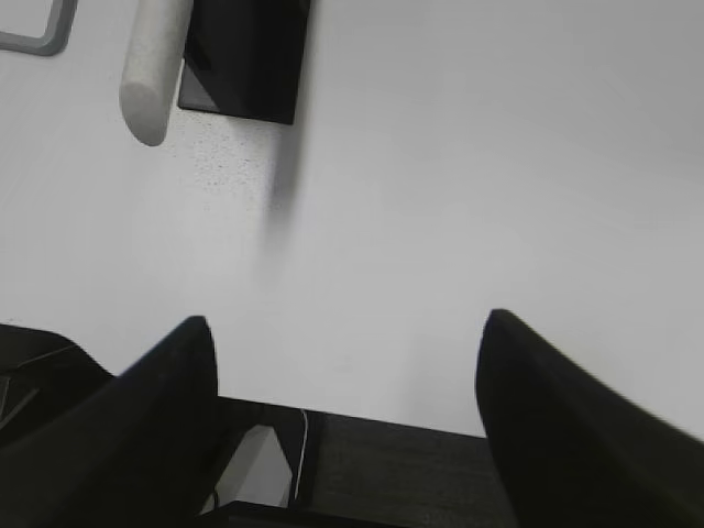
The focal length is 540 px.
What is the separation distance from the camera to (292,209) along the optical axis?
14.34 inches

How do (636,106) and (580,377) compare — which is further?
(636,106)

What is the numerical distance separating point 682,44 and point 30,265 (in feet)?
1.538

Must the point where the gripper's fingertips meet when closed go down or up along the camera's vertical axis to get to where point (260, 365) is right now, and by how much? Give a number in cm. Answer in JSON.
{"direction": "down", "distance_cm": 5.4}

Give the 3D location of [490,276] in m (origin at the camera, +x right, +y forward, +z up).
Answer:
(0.091, 0.361, -0.022)

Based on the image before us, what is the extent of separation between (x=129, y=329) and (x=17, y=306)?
7.5cm

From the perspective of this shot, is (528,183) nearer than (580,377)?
No

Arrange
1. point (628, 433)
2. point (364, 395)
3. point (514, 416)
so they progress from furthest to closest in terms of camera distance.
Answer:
point (364, 395), point (514, 416), point (628, 433)

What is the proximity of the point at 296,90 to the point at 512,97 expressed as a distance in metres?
0.148

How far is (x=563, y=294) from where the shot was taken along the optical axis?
1.182 feet

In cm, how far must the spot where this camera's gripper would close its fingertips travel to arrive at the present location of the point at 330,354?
23.9

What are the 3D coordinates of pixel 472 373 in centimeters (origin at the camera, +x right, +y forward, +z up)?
(7.7, 35.5, -8.5)

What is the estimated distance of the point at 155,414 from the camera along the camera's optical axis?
3.45 inches

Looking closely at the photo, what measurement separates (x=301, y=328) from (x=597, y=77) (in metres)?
0.266

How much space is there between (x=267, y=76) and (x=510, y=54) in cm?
16.9

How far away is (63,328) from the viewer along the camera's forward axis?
0.355m

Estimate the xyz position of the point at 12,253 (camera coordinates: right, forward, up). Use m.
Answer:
(-0.226, 0.360, -0.006)

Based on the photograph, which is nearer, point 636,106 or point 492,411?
point 492,411

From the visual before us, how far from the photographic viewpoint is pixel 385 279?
360 millimetres

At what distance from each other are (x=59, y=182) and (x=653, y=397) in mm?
417

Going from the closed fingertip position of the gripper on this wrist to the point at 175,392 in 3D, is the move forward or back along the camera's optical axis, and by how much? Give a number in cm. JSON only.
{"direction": "back", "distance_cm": 2.5}

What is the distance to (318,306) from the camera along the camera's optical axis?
358 millimetres

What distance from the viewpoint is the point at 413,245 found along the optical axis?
0.362 metres

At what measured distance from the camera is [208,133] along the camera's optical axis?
36.9 centimetres

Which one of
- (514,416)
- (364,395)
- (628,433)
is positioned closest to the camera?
(628,433)

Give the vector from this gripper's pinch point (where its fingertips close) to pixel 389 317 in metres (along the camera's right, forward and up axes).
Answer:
(0.025, 0.237, -0.023)

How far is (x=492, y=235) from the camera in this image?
0.364 metres
